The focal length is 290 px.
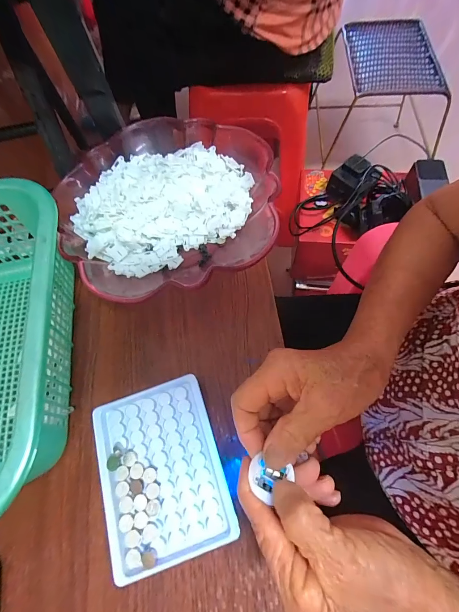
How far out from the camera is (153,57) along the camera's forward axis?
1.968 ft

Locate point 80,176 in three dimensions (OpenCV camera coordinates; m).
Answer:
(-0.181, -0.156, 0.348)

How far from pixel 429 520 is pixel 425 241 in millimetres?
258

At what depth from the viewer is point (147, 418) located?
0.261 meters

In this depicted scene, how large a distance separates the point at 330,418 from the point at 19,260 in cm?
38.5

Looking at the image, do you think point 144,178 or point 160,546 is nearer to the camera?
point 160,546

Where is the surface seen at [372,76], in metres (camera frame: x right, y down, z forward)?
(0.405, -0.650, 0.814)

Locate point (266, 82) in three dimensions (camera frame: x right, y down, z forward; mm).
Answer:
(79, -474, 610)

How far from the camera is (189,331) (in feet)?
1.005

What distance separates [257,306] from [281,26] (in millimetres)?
511

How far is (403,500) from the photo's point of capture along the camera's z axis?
0.282 m

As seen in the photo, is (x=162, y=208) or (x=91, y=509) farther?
(x=162, y=208)

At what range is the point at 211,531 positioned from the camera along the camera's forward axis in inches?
8.75

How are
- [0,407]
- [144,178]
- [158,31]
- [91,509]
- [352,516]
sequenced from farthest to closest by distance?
[158,31], [144,178], [0,407], [91,509], [352,516]

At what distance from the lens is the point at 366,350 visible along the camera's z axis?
20.4 cm

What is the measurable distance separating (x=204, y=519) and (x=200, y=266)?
238mm

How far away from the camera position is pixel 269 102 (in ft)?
2.057

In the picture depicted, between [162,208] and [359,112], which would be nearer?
[162,208]

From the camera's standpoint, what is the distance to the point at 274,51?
1.714ft

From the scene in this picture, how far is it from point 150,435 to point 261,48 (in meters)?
0.646

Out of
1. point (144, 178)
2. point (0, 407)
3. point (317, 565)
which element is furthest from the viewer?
point (144, 178)

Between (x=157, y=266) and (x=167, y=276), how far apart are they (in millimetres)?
18

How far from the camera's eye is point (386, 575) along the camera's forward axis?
0.153 m
